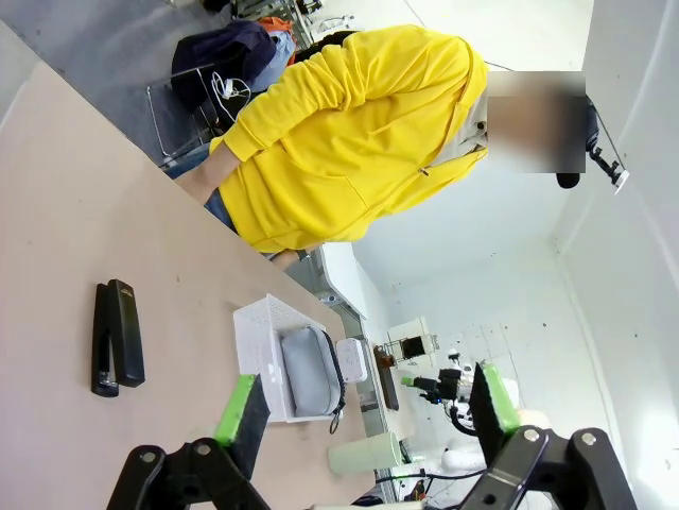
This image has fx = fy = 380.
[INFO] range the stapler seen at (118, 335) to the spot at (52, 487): 163 mm.
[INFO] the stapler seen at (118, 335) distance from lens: 325 mm.
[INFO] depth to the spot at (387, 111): 728 mm.
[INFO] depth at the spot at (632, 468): 2289 mm.
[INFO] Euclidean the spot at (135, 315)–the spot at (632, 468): 3776 mm.
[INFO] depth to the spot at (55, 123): 341 mm.
